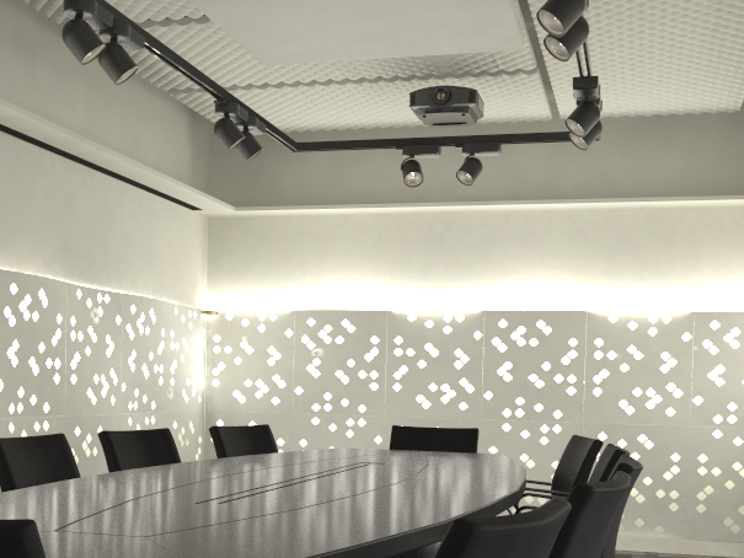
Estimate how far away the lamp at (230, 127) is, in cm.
443.0
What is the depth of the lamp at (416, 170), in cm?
509.5
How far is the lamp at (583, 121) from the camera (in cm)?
421.7
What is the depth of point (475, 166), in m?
4.968
